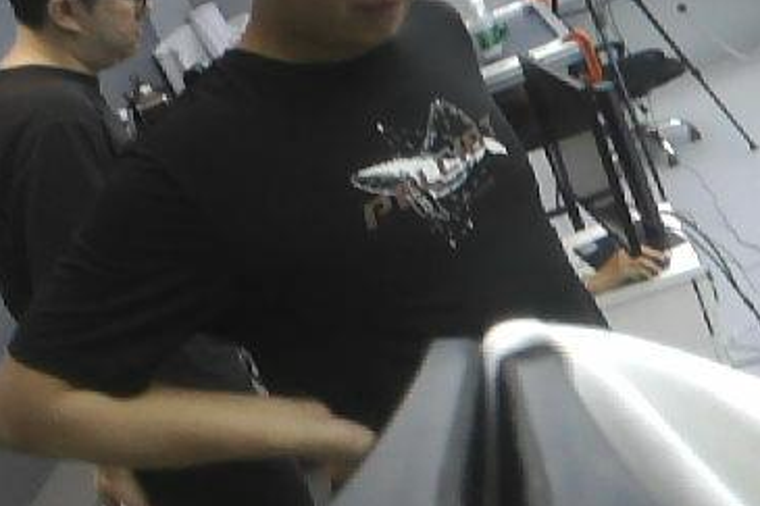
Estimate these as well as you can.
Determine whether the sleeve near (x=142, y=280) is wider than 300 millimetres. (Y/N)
N

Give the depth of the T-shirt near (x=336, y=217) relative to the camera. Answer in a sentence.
Its depth is about 735 millimetres.

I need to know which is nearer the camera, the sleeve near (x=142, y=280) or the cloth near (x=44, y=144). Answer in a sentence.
That would be the sleeve.

